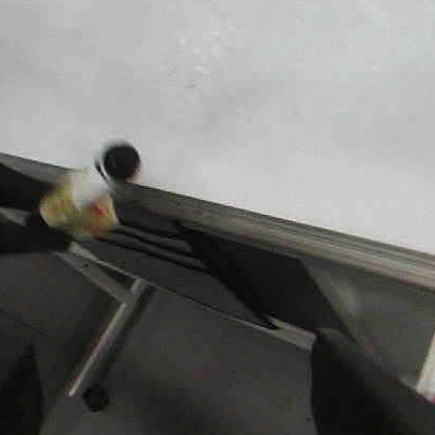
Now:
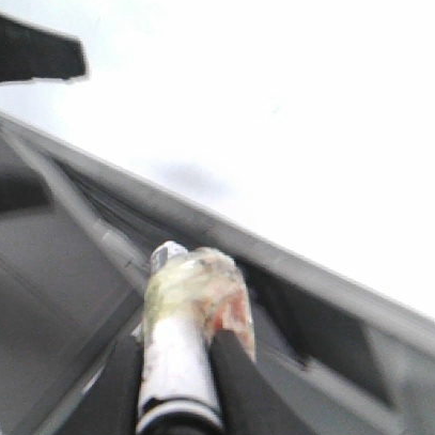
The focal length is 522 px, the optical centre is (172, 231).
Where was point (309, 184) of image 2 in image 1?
[220, 133]
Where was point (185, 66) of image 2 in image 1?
[86, 42]
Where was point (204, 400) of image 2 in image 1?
moved
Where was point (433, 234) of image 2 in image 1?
[335, 155]
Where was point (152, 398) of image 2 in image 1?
moved
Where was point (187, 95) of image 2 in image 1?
[93, 70]
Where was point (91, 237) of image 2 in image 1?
hidden
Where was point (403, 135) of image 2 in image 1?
[292, 65]
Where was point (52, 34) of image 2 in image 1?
moved
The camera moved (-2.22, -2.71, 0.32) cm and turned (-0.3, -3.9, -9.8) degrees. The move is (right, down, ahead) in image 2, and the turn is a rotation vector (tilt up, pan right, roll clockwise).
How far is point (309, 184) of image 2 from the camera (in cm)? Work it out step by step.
Same point in image 1: (220, 133)
Lens distortion: small
Corrected for the turn = (220, 133) rotated by (0.3, 3.9, 9.8) degrees = (272, 142)
Parallax in y = 142 − 184 = -42 px
Pixels from centre = 142 − 231 = -89 px
Depth = (focal length × move down − pixels from centre × move ahead) ÷ parallax = (522 × (-2.71) − (-89) × 0.32) ÷ (-42) = (-1414.62 − (-28.48)) ÷ (-42) = -1386.14 ÷ (-42) = 33.0 cm
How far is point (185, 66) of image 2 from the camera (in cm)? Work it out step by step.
Same point in image 1: (86, 42)
Lens distortion: small
Corrected for the turn = (86, 42) rotated by (0.3, 3.9, 9.8) degrees = (155, 31)
Parallax in y = 31 − 66 = -35 px
Pixels from centre = 31 − 231 = -200 px
Depth = (focal length × move down − pixels from centre × move ahead) ÷ parallax = (522 × (-2.71) − (-200) × 0.32) ÷ (-35) = (-1414.62 − (-64)) ÷ (-35) = -1350.62 ÷ (-35) = 38.6 cm
